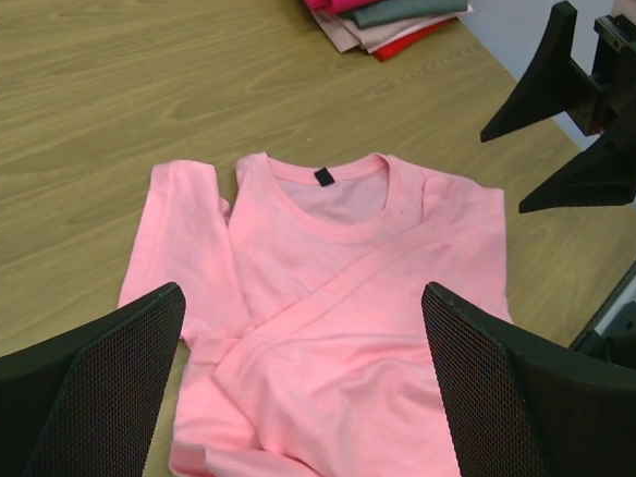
**Estimate the camera's range to the spot at (157, 49).**
0.49 metres.

**how far between the spot at (317, 318) and the spot at (233, 441)**
0.13 metres.

**Which is further off, the spot at (162, 57) or the spot at (233, 441)?**
The spot at (162, 57).

**How far from the spot at (36, 168) is the spot at (398, 370)?**
0.39 metres.

**From the camera, how far is the spot at (390, 326)?**
0.43 metres.

**Tell me the distance between the camera and the spot at (317, 318).**
0.40 metres.

**How far from the camera would you say the spot at (36, 168) is?**
0.39 metres.

